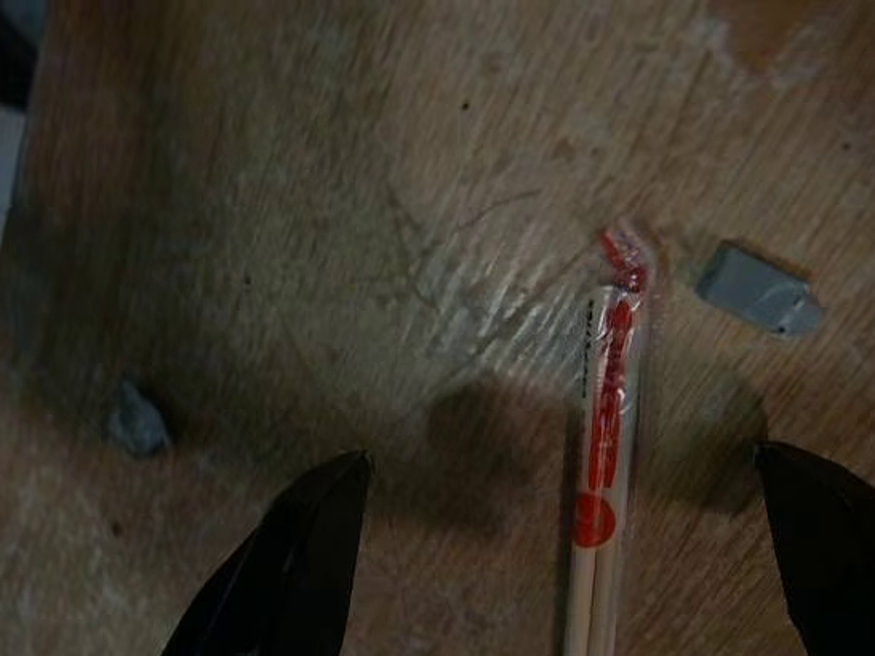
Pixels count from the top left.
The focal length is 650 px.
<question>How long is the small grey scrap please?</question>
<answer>1.9cm.</answer>
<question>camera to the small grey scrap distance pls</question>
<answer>10.2cm.</answer>
